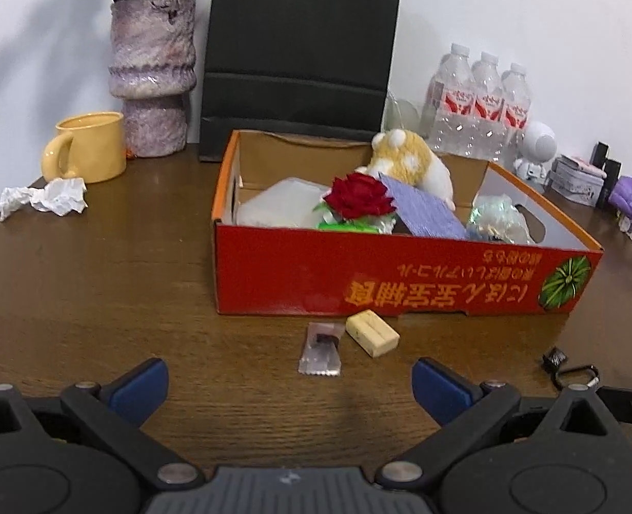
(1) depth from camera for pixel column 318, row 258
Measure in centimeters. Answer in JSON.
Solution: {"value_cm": 24}
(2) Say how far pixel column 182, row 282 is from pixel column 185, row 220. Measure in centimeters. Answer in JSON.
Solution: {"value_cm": 11}
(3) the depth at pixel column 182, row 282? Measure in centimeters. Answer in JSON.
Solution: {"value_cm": 29}
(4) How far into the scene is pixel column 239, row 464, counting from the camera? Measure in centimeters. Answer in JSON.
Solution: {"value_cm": 17}
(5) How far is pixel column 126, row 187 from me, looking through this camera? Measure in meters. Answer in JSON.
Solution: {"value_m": 0.43}
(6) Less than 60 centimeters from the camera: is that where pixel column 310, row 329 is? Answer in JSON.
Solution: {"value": true}
